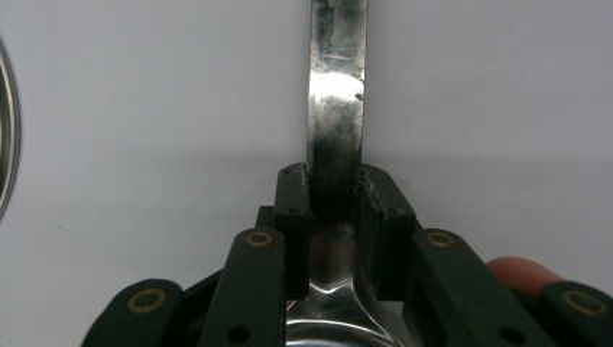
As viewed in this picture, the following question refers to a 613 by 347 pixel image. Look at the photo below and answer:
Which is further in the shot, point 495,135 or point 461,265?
point 495,135

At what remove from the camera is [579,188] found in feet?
0.345

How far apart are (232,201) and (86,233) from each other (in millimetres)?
60

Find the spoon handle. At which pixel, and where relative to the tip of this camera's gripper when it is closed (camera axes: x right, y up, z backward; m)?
[333, 109], offset (-0.001, 0.024, 0.025)

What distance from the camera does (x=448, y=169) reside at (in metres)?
0.108

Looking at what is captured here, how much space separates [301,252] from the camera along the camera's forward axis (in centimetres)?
7.8

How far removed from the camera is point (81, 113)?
11.7cm

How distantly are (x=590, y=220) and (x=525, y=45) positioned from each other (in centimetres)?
6.3

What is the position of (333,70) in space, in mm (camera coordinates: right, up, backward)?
(7, 28, -86)

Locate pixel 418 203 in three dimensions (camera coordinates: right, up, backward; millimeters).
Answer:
(39, -10, -110)

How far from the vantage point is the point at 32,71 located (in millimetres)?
118

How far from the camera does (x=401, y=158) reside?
0.109 metres

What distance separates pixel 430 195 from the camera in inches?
4.30

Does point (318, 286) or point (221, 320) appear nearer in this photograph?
point (221, 320)

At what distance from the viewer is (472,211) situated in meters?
0.109

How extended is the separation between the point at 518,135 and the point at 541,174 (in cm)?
1.6

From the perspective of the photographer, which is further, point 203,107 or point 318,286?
point 203,107

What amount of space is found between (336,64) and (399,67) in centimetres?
3.2
